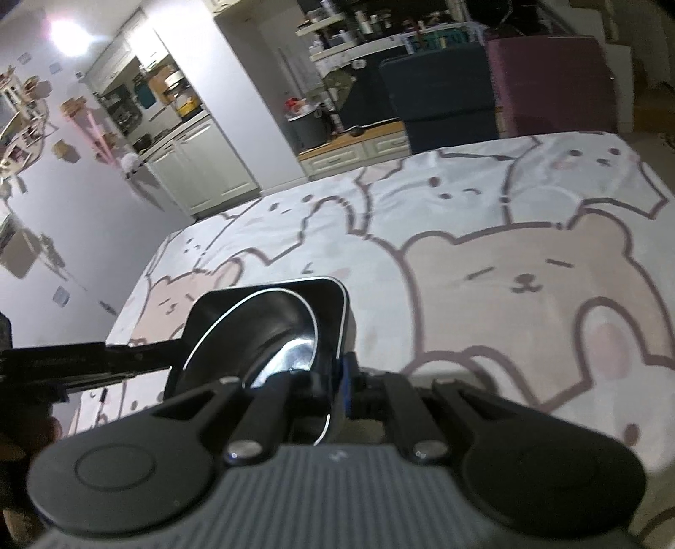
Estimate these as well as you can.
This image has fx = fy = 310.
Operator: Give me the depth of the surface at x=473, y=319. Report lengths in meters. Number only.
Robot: 0.320
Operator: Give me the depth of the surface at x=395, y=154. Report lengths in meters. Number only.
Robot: 2.083
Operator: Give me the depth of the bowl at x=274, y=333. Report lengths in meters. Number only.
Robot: 0.201
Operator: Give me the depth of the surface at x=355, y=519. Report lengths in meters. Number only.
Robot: 0.039
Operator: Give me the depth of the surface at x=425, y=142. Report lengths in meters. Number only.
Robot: 1.134
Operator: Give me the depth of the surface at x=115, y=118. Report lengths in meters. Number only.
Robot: 2.445
